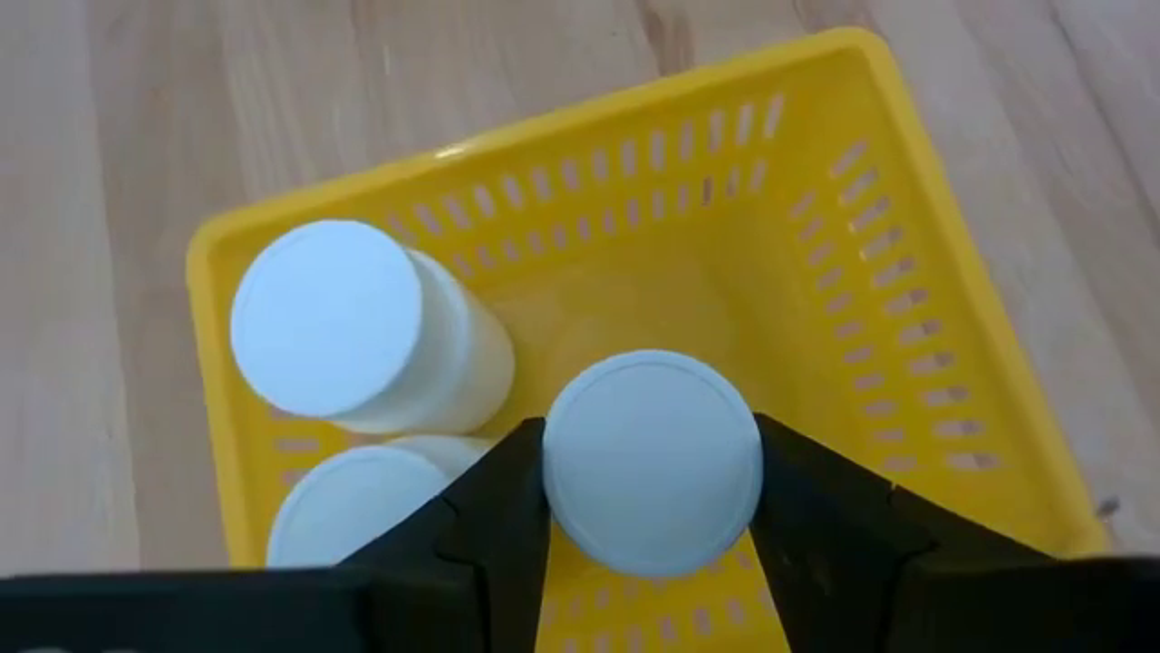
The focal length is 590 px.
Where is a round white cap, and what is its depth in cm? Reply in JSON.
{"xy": [649, 434], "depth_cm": 8.4}
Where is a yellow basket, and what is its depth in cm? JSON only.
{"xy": [711, 216], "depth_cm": 16.3}
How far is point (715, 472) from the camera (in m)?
0.084
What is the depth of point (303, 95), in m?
0.184
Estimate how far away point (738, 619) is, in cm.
14.6
